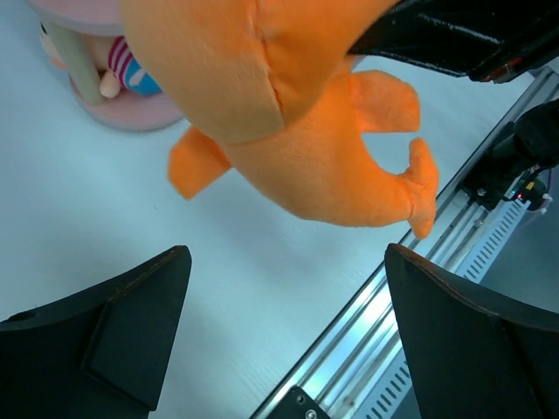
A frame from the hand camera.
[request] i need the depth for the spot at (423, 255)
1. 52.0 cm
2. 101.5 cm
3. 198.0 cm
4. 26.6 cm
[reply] 1. 52.0 cm
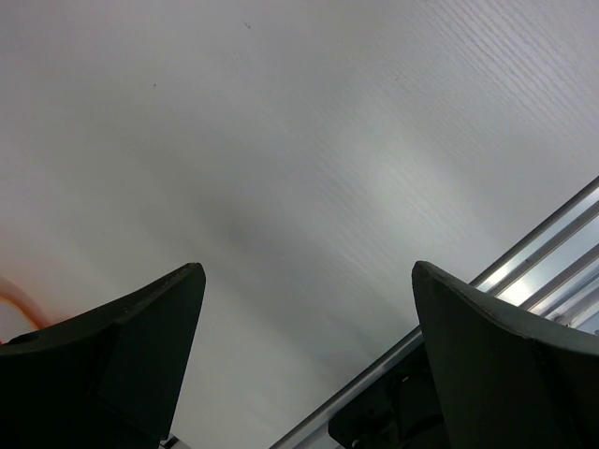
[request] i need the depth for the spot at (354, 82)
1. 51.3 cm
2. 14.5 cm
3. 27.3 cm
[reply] 3. 27.3 cm
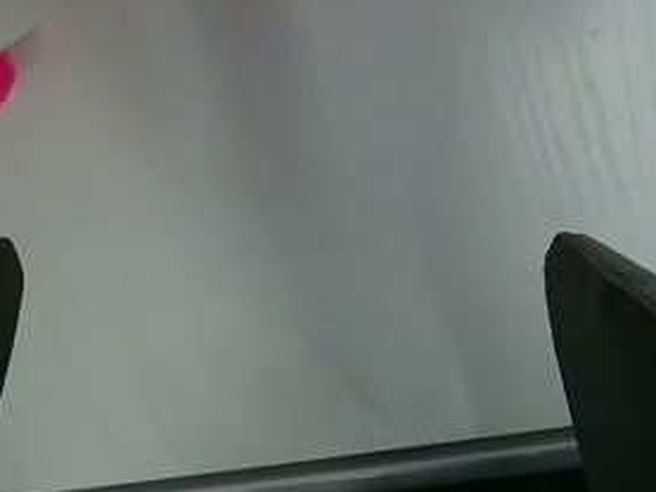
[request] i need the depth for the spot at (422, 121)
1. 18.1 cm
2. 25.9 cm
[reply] 2. 25.9 cm
